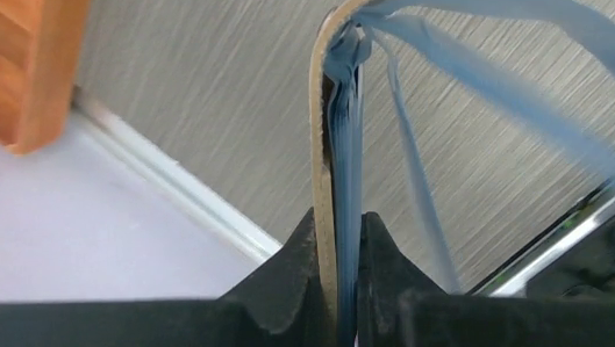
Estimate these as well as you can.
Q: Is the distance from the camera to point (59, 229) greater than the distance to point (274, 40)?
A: Yes.
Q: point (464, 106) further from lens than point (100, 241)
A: No.
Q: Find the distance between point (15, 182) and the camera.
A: 468 millimeters.
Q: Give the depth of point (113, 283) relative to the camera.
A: 453 millimeters.
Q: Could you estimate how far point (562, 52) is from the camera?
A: 288 millimeters.
